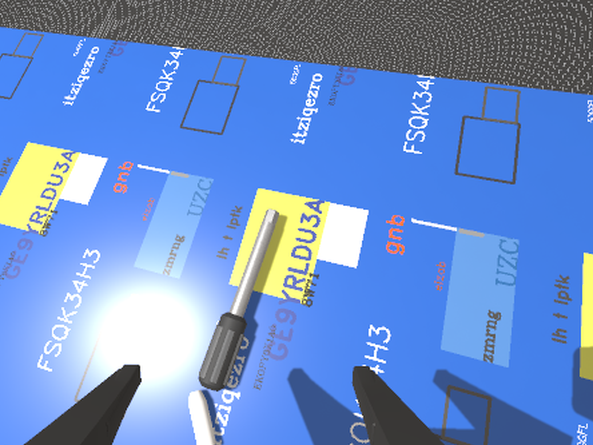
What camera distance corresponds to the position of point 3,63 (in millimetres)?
350

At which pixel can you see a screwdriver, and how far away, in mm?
(233, 320), 236 mm

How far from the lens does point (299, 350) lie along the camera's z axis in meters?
0.245

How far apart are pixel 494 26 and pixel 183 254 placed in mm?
1219

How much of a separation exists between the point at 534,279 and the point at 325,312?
133 mm

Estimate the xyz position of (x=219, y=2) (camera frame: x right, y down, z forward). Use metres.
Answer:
(-0.265, -0.744, 1.247)

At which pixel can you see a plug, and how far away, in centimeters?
(202, 426), 22.4 centimeters

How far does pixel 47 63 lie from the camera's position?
345 millimetres

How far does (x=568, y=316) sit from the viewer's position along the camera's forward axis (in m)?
0.243

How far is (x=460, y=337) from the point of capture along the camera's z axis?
9.53 inches

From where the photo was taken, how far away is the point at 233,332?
0.233 metres

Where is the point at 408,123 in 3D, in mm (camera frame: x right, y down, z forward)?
(84, -75, 294)

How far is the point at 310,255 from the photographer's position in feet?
0.870

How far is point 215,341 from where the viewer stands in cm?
23.3
